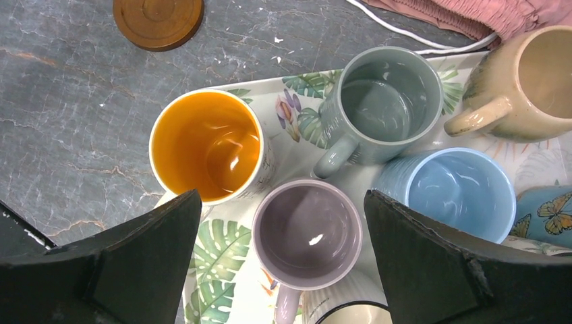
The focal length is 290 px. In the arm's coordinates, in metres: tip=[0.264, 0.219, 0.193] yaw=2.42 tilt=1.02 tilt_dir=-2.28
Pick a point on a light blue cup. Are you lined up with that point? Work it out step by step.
Light blue cup: pixel (449, 182)
Where the gripper would land, going straight down: (286, 198)
Gap right in the image ~ 0.175 m
Gap up in the image ~ 0.016 m
Image right, in the arm's axes = (cos(yaw), sin(yaw)) = (cos(2.42), sin(2.42)) = (-0.751, 0.661)
Image up, in the arm's axes = (-sin(yaw), cos(yaw)) = (-0.661, -0.751)
Move = gap right * image right + gap up * image up = 0.175 * (-0.751, 0.661) + 0.016 * (-0.661, -0.751) = (-0.142, 0.104) m
New position = tip + move = (0.264, 0.219) + (-0.142, 0.104) = (0.122, 0.323) m
Length of the move = sqrt((-0.142)**2 + 0.104**2) = 0.176 m
Lined up (within 0.02 m)? 0.176 >= 0.02, so no
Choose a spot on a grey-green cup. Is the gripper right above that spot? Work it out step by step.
Grey-green cup: pixel (380, 111)
Where the gripper would land, going straight down: (286, 198)
Gap right in the image ~ 0.106 m
Gap up in the image ~ 0.099 m
Image right, in the arm's axes = (cos(yaw), sin(yaw)) = (cos(2.42), sin(2.42)) = (-0.751, 0.661)
Image up, in the arm's axes = (-sin(yaw), cos(yaw)) = (-0.661, -0.751)
Move = gap right * image right + gap up * image up = 0.106 * (-0.751, 0.661) + 0.099 * (-0.661, -0.751) = (-0.145, -0.004) m
New position = tip + move = (0.264, 0.219) + (-0.145, -0.004) = (0.119, 0.215) m
Length of the move = sqrt((-0.145)**2 + (-0.004)**2) = 0.145 m
Lined up (within 0.02 m)? 0.145 >= 0.02, so no
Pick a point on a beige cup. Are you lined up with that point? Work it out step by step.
Beige cup: pixel (517, 97)
Where the gripper would land, going straight down: (286, 198)
Gap right in the image ~ 0.198 m
Gap up in the image ~ 0.084 m
Image right, in the arm's axes = (cos(yaw), sin(yaw)) = (cos(2.42), sin(2.42)) = (-0.751, 0.661)
Image up, in the arm's axes = (-sin(yaw), cos(yaw)) = (-0.661, -0.751)
Move = gap right * image right + gap up * image up = 0.198 * (-0.751, 0.661) + 0.084 * (-0.661, -0.751) = (-0.204, 0.068) m
New position = tip + move = (0.264, 0.219) + (-0.204, 0.068) = (0.060, 0.287) m
Length of the move = sqrt((-0.204)**2 + 0.068**2) = 0.215 m
Lined up (within 0.02 m)? 0.215 >= 0.02, so no
